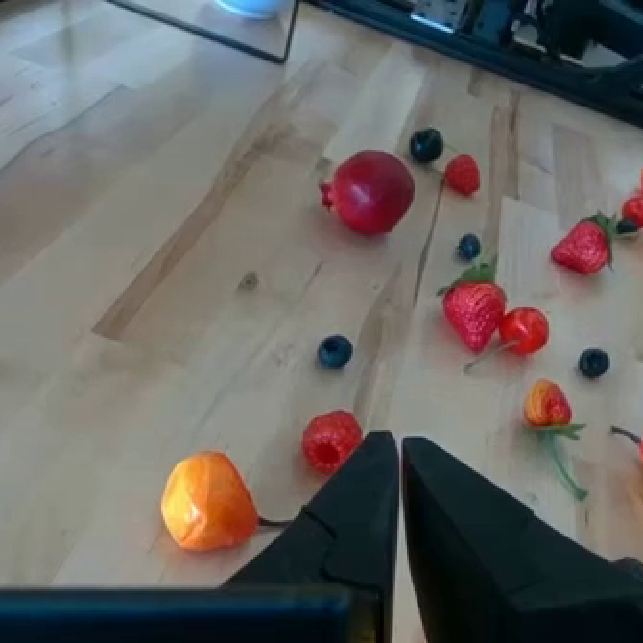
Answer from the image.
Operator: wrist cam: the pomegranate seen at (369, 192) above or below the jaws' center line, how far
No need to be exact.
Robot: Roughly 19 millimetres up.
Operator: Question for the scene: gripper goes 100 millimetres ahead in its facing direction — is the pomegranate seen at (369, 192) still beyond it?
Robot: yes
